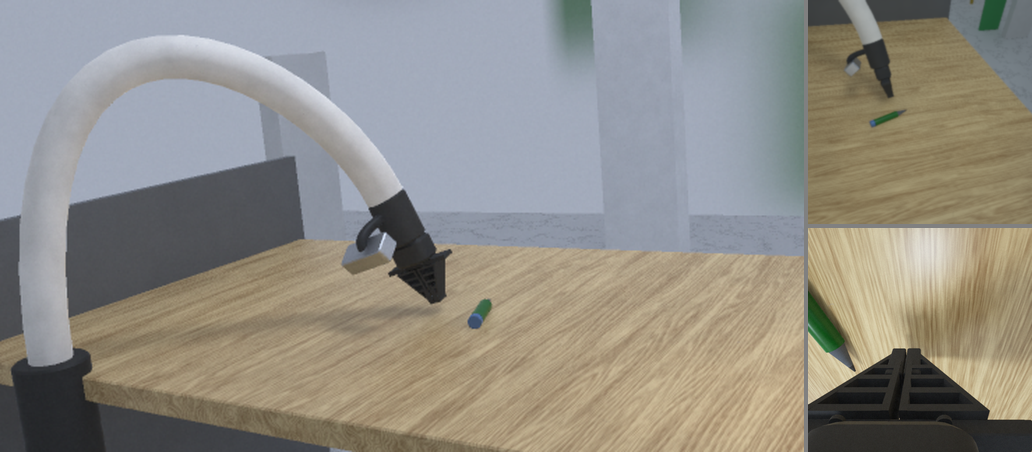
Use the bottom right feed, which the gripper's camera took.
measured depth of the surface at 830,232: 9 centimeters
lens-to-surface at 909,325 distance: 11 centimeters
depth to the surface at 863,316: 12 centimeters
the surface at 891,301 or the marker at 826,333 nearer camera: The surface at 891,301
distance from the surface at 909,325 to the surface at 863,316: 4 centimeters
